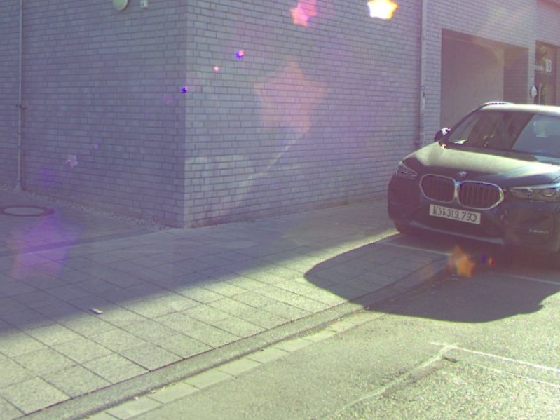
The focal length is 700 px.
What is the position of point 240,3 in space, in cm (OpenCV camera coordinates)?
(-47, -246, 855)

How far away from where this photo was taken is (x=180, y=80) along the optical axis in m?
7.89

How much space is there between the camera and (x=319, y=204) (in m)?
10.5

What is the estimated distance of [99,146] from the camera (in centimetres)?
877

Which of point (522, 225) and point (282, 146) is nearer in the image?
point (522, 225)

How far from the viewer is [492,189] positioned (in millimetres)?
7683

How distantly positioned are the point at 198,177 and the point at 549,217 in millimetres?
3518

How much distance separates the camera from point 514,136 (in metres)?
9.88

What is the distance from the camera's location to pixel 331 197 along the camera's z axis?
1081 centimetres

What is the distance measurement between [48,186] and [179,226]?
2.58 m

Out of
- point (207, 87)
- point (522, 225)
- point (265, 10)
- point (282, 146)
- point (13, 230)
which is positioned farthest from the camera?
point (282, 146)

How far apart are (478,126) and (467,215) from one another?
8.33 feet

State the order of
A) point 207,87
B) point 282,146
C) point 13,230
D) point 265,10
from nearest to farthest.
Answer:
point 13,230 → point 207,87 → point 265,10 → point 282,146

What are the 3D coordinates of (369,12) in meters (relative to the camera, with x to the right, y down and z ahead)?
(1.40, -3.01, 11.41)

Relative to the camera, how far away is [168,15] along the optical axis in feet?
25.9

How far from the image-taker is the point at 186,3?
7.74m

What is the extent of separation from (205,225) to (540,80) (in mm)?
14138

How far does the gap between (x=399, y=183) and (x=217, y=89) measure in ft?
7.46

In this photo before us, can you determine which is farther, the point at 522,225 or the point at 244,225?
the point at 244,225

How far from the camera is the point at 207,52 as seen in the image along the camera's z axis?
8.10 meters

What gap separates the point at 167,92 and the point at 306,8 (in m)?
2.86

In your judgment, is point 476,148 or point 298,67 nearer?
point 476,148

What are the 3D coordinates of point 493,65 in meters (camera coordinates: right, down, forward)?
(5.24, -3.55, 18.94)
